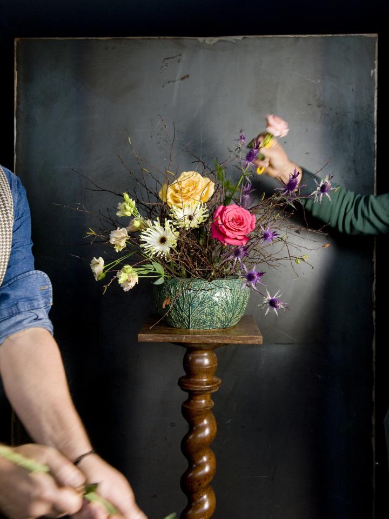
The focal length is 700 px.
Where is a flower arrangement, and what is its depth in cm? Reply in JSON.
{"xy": [204, 221], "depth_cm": 157.5}
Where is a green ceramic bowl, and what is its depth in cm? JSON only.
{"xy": [201, 302], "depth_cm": 154.2}
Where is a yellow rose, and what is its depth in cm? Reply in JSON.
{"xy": [187, 190], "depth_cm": 152.2}
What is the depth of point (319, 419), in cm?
190.9
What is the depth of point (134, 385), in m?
1.935
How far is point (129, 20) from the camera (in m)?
2.133
